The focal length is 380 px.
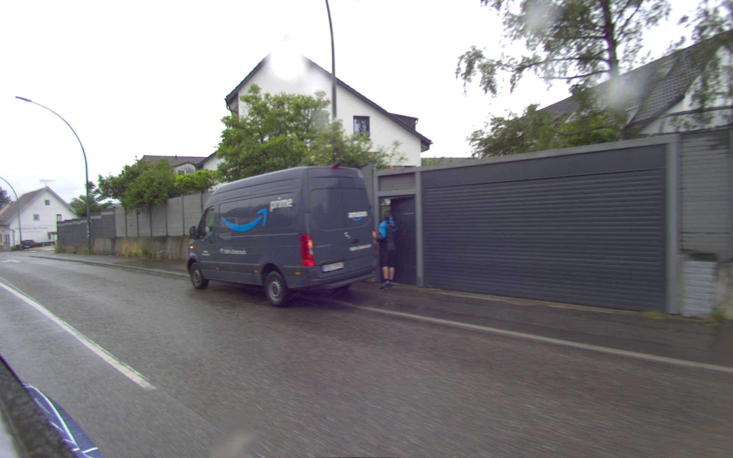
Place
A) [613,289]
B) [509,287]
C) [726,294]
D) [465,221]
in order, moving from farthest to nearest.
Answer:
[465,221], [509,287], [613,289], [726,294]

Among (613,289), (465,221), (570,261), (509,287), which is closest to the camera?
(613,289)

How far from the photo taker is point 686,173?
5673 mm

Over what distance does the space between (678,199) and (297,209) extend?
6052 millimetres

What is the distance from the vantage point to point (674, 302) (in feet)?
18.9

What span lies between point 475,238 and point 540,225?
1.30m

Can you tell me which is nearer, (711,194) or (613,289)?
(711,194)

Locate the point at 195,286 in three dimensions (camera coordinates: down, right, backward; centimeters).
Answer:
(149, -434, -1000)

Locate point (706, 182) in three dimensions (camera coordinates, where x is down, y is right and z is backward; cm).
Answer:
(-64, 502, -554)

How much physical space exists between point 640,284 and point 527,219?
6.60 feet

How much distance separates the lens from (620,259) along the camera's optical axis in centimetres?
622

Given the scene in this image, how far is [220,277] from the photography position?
30.0ft

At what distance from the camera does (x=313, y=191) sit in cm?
691

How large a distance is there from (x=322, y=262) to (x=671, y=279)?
18.2 feet

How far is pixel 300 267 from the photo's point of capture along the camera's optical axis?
22.8 ft

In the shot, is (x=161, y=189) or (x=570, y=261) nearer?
(x=570, y=261)

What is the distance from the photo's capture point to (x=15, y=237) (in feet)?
206

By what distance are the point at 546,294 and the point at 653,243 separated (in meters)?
1.81

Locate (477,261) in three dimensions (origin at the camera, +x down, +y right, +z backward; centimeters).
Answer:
(67, 240, -785)

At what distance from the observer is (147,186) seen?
18693 millimetres

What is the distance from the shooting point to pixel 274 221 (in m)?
7.43

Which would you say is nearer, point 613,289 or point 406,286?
point 613,289

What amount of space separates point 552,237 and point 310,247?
438cm
